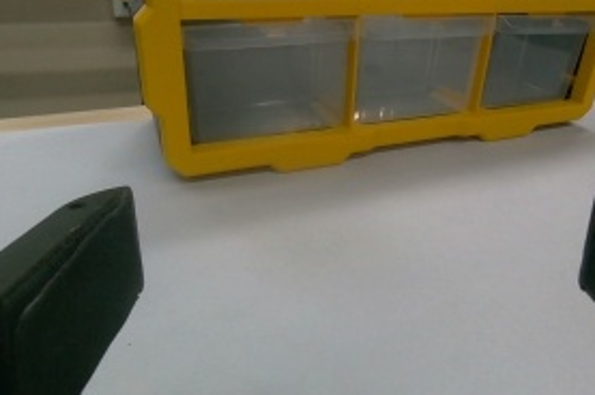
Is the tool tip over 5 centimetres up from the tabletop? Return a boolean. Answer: True
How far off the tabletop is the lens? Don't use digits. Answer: Sixteen centimetres
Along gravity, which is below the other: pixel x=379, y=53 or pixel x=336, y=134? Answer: Pixel x=336, y=134
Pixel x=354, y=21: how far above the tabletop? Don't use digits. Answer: Ten centimetres
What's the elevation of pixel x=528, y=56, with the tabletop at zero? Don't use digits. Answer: Seven centimetres
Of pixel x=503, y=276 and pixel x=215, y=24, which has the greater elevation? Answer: Pixel x=215, y=24
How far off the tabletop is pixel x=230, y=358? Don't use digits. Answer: Zero centimetres
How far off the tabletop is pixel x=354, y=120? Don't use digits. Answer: Three centimetres
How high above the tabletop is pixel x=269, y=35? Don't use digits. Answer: Ten centimetres
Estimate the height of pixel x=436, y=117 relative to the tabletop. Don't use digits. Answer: Two centimetres
